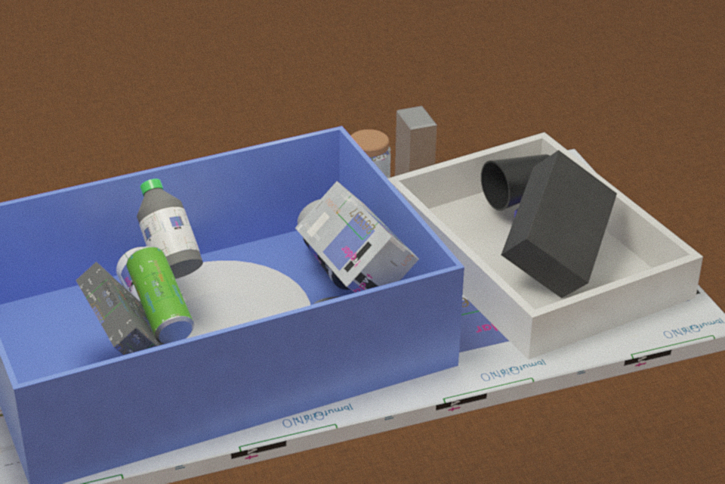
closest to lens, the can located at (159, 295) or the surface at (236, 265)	The can located at (159, 295)
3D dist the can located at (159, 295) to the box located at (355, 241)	0.27 metres
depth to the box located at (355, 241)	1.88 metres
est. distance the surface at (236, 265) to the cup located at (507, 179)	0.44 metres
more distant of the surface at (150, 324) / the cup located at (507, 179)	The cup located at (507, 179)
